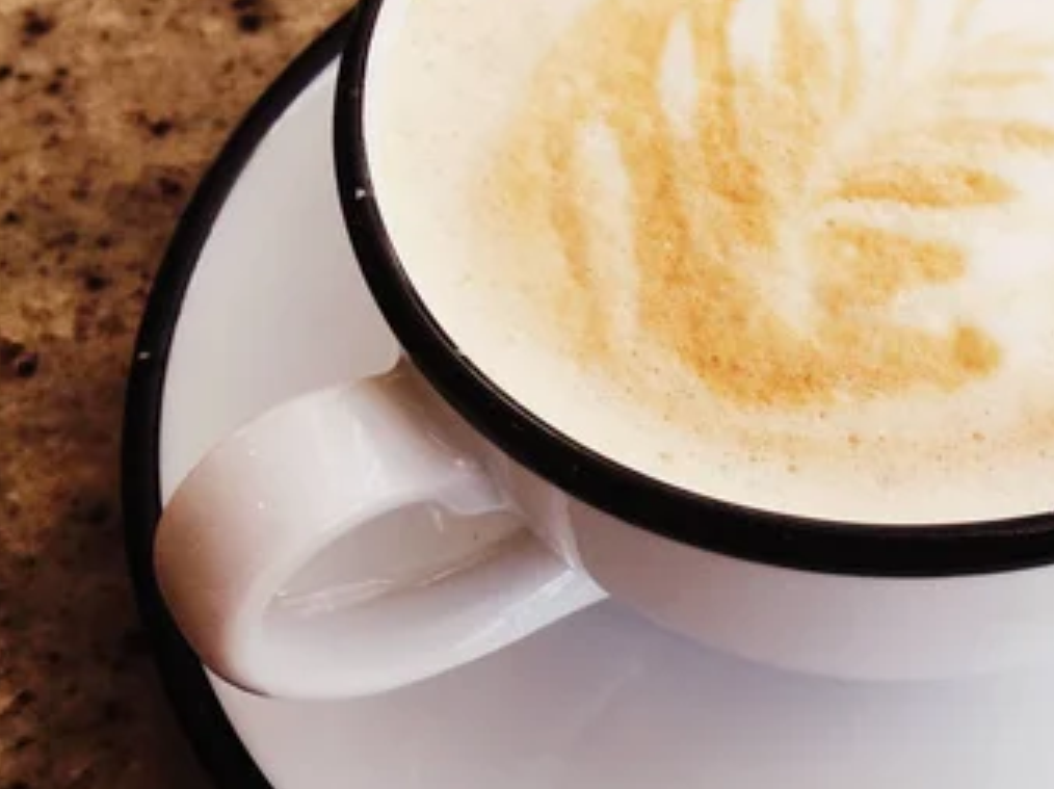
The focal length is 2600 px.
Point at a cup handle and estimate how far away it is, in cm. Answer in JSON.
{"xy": [328, 500], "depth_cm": 22.8}
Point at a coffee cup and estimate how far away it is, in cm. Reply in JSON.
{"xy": [840, 213], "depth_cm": 26.5}
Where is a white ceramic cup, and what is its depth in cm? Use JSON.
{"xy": [565, 522], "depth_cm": 23.8}
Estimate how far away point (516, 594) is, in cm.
25.2
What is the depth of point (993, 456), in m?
0.24
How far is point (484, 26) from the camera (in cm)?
27.9
